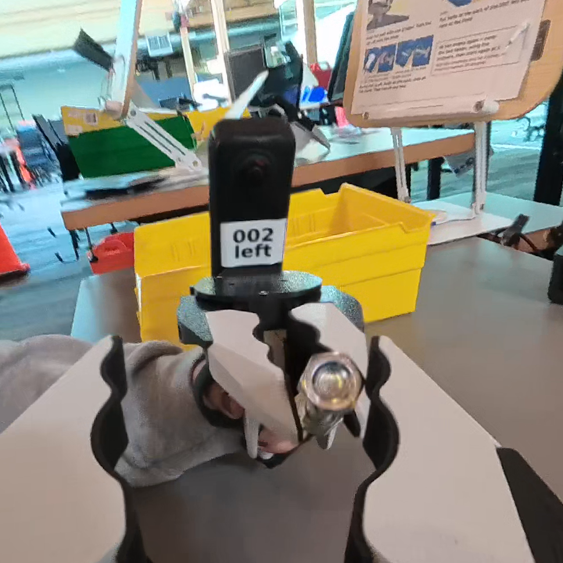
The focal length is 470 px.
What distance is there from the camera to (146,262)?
603 millimetres

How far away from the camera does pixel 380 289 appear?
48.8 cm

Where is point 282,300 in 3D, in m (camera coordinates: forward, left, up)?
(0.252, 0.000, -0.014)

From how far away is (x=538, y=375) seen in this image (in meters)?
0.382

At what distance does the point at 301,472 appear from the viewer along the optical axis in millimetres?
300

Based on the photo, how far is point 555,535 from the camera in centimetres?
6.9

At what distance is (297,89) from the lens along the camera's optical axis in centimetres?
248.0

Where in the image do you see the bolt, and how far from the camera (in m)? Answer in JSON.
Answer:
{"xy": [329, 388], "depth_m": 0.127}

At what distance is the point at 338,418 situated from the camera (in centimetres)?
14.8

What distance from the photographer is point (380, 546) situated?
65 millimetres
